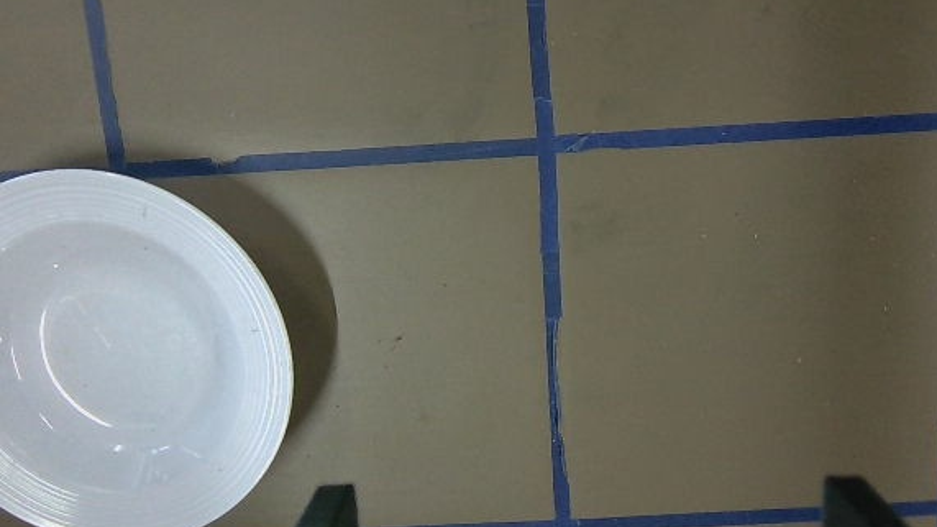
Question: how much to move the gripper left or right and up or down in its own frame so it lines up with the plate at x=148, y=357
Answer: Left by 24.1 cm and down by 5.6 cm.

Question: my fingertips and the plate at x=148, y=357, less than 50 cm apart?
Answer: Yep.

